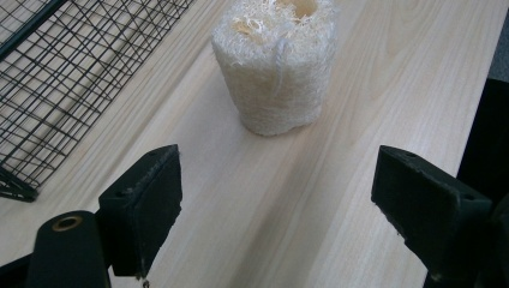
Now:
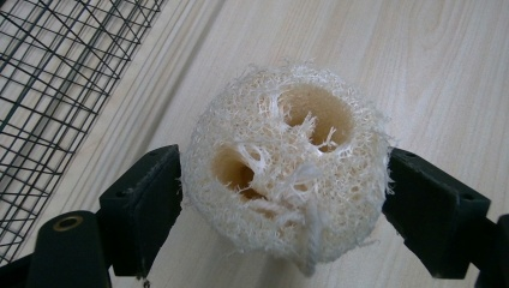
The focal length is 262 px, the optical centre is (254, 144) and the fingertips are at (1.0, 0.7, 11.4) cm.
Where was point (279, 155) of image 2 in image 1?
[270, 23]
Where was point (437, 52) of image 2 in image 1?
[414, 25]
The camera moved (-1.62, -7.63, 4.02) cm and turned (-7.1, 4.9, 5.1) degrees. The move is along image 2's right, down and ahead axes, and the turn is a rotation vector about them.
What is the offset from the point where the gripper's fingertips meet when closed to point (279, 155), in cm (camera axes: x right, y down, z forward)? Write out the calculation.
Match in image 1: (270, 23)
Lens distortion: small
With the camera's turn undone = (270, 23) rotated by (7.1, -4.9, -5.1) degrees = (235, -19)
Disparity in y = -19 - 155 = -174 px
Pixels from centre = -19 - 144 = -163 px
Depth = (focal length * move down - pixels from centre * move ahead) / disparity = (262 * (-7.63) - (-163) * 4.02) / (-174) = (-1999.06 - (-655.26)) / (-174) = -1343.8 / (-174) = 7.7 cm
Right of the camera = (x - centre x) * depth / focal length = (279 - 254) * 7.7 / 262 = 0.7 cm
Down from the camera = (y - centre y) * depth / focal length = (155 - 144) * 7.7 / 262 = 0.3 cm
From the fingertips = (right, down, depth) - fingertips = (0.7, 0.3, 7.7) - (1.0, 0.7, 11.4) = (-0.3, -0.4, -3.7) cm
Between the fingers? maybe
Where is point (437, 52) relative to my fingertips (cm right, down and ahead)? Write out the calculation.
Match in image 1: (414, 25)
Lens distortion: small
With the camera's turn undone = (414, 25) rotated by (7.1, -4.9, -5.1) degrees = (382, -23)
Disparity in y = -23 - 52 = -75 px
Pixels from centre = -23 - 144 = -167 px
Depth = (focal length * move down - pixels from centre * move ahead) / disparity = (262 * (-7.63) - (-167) * 4.02) / (-75) = (-1999.06 - (-671.34)) / (-75) = -1327.72 / (-75) = 17.7 cm
Right of the camera: about 12.5 cm
Down from the camera: about -6.3 cm
From the fingertips = (right, down, depth) - fingertips = (12.5, -6.3, 17.7) - (1.0, 0.7, 11.4) = (11.5, -7.0, 6.3) cm
Between the fingers? no
